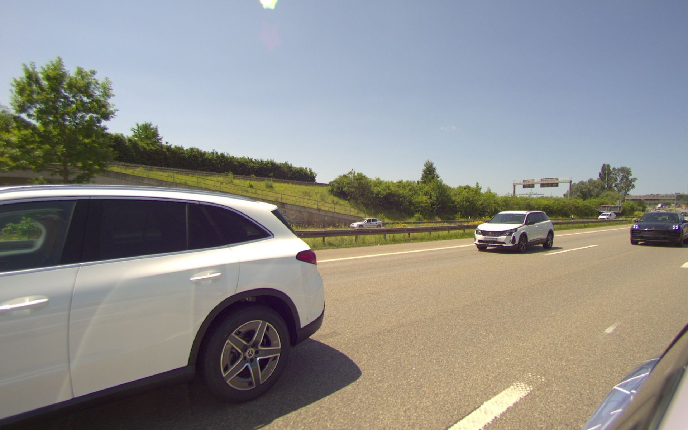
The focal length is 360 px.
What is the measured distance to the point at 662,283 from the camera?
25.0ft

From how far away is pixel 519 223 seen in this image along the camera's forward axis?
16152 millimetres

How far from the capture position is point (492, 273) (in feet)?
28.7

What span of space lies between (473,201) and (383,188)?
68.8 ft

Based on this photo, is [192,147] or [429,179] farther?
[429,179]

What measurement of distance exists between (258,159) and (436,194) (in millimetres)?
31452

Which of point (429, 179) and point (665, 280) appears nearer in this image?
point (665, 280)

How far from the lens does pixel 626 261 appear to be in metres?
11.0

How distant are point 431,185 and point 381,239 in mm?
47033

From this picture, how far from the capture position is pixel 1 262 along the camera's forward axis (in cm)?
230

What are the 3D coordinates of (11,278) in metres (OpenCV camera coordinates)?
(-1.84, 0.37, 2.00)

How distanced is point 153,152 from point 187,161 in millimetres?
4844

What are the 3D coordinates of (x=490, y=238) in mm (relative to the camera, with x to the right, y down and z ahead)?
(6072, 1060, 14301)

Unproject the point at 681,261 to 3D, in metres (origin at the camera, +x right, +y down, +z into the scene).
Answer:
(10.49, 1.51, 10.93)

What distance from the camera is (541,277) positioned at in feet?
26.9

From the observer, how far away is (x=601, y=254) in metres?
12.8

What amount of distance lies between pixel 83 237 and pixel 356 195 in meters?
49.8

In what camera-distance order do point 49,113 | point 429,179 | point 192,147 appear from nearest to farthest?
point 49,113 < point 192,147 < point 429,179

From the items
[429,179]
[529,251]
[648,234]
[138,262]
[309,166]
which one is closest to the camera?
[138,262]

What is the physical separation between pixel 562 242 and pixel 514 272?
11.4 meters

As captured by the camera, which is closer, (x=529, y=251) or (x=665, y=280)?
(x=665, y=280)

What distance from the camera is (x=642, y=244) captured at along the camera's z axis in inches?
664

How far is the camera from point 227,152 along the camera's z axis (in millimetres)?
59389
